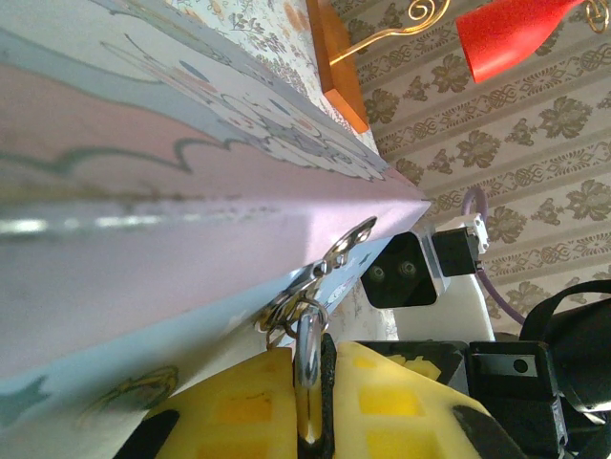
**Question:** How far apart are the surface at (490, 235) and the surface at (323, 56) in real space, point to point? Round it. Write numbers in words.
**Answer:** Forty-two centimetres

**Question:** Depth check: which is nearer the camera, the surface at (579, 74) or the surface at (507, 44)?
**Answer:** The surface at (507, 44)

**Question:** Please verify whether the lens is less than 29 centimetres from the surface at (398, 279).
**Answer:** Yes

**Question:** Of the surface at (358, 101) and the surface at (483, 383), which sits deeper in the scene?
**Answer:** The surface at (358, 101)

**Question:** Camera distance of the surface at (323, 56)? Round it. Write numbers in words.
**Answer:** Fifty-one centimetres

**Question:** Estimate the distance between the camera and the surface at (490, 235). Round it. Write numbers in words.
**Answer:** Sixty-seven centimetres

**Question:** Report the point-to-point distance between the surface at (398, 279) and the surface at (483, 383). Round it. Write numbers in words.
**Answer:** Six centimetres

